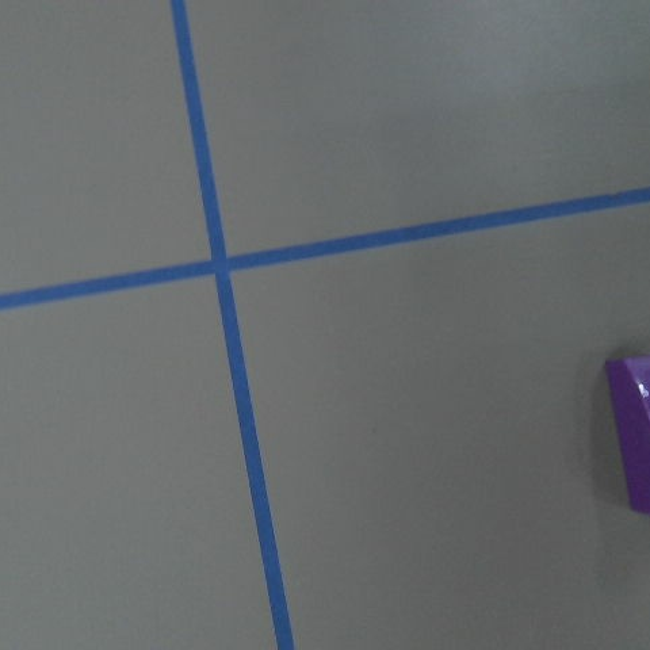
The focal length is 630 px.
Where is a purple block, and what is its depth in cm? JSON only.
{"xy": [638, 378], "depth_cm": 38.1}
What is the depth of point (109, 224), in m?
0.413
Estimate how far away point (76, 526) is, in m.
0.388
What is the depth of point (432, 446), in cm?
39.8
